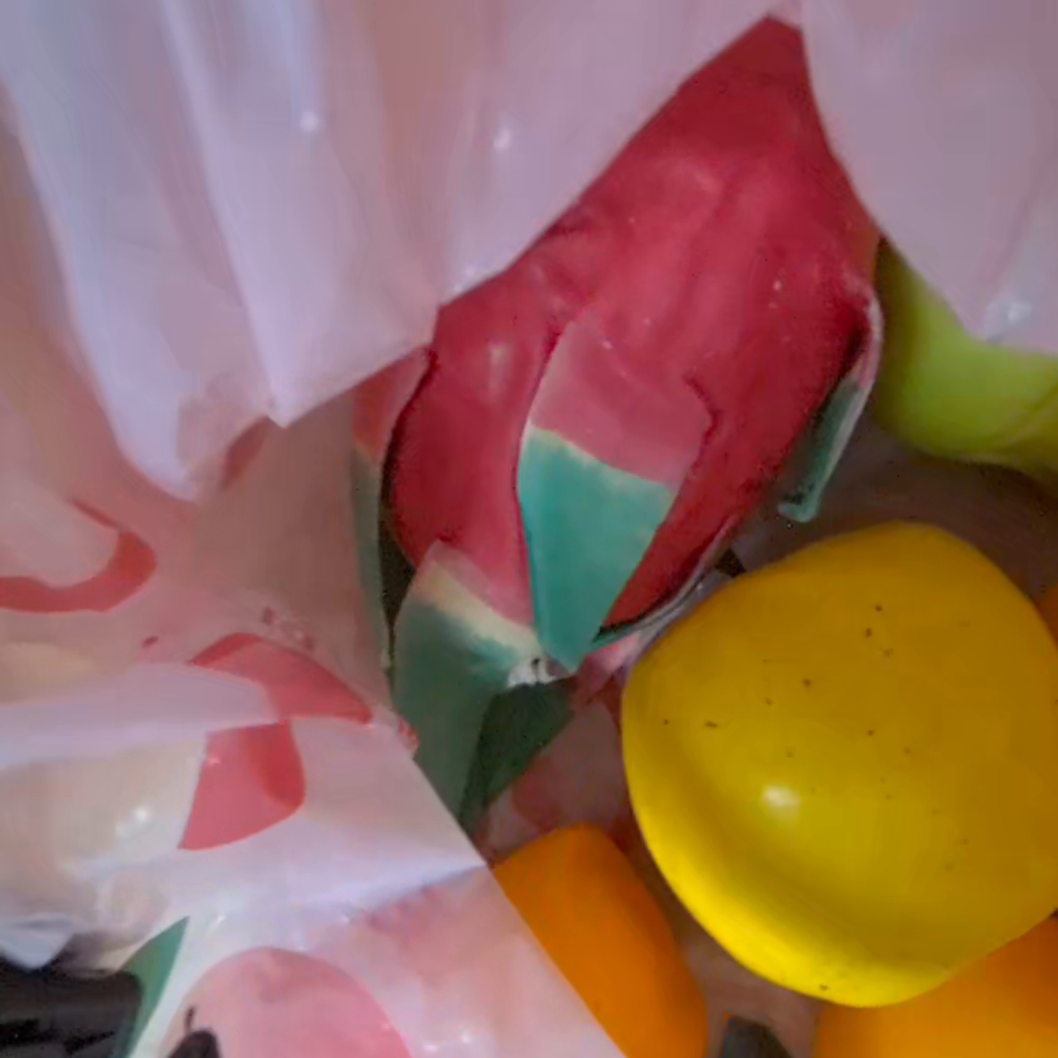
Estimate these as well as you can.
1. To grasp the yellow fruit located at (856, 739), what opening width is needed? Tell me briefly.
6.8 centimetres
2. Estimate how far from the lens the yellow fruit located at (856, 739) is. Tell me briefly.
13.4 centimetres or so.
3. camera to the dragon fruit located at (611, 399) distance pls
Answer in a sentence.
The dragon fruit located at (611, 399) sits about 13.9 centimetres away.
